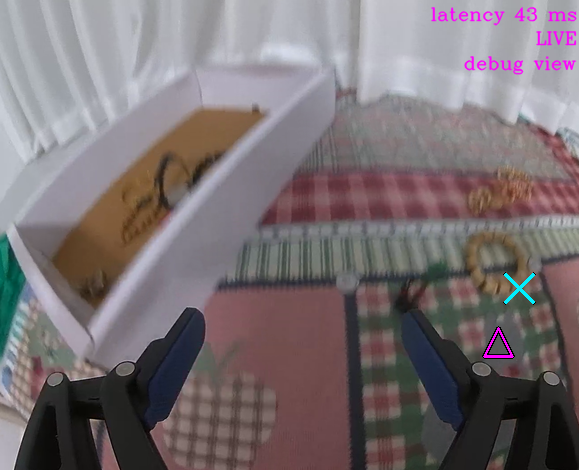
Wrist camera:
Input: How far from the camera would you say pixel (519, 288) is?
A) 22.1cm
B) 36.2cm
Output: A
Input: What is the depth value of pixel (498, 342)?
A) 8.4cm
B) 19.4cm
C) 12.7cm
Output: B
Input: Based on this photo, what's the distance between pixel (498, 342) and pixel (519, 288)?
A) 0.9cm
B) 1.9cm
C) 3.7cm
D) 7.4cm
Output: D
